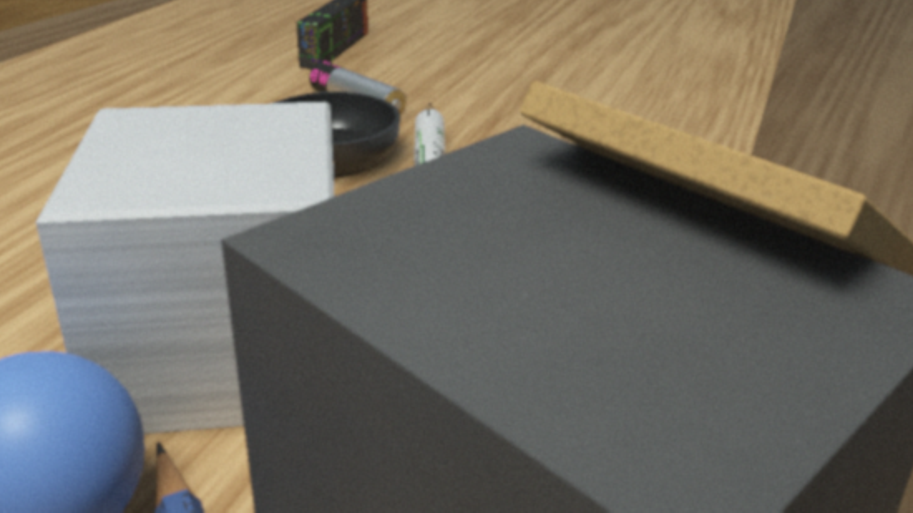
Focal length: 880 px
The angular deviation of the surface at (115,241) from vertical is 0 degrees.
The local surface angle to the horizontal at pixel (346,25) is 90 degrees.
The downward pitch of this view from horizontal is 31 degrees.
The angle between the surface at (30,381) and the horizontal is 10 degrees.
